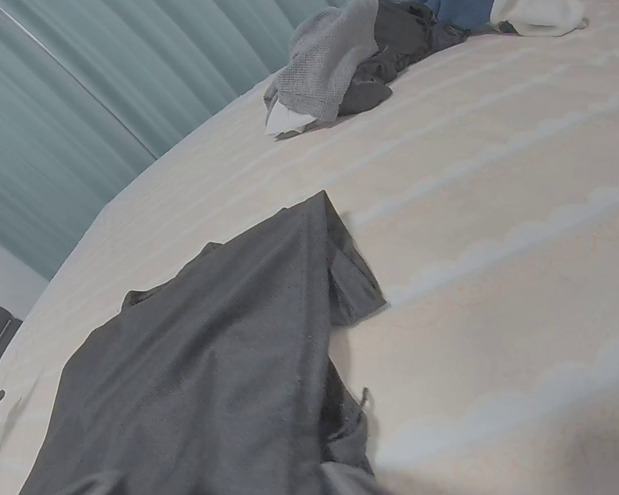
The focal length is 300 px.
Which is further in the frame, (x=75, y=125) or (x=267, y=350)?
(x=75, y=125)

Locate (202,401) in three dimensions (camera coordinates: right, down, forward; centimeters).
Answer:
(-5.3, 7.9, 13.2)

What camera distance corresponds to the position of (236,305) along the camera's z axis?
171 mm

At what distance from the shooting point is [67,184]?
154.5cm

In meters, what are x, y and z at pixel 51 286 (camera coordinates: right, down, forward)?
(-0.910, 0.094, 0.800)

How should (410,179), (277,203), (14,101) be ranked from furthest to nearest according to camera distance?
(14,101) → (277,203) → (410,179)

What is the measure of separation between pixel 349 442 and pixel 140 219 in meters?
0.636

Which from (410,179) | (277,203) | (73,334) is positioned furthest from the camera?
(73,334)

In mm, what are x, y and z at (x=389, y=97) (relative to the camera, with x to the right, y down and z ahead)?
(102, -180, 363)

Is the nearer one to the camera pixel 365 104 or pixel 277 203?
pixel 277 203

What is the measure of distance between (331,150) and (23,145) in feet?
6.801

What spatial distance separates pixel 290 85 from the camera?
36.3cm

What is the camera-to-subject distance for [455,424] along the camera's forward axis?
100 millimetres

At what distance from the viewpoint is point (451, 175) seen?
21.1 cm

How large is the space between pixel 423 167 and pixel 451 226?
0.071 m

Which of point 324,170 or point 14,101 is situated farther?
point 14,101

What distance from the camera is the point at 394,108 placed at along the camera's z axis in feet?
1.095

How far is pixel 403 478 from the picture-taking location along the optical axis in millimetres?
92

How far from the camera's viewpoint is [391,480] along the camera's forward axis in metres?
0.093

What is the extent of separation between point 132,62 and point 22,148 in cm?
91.7

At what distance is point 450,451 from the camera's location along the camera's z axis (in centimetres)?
9.4

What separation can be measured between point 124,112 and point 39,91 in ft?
1.777

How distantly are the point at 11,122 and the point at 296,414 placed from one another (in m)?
2.222
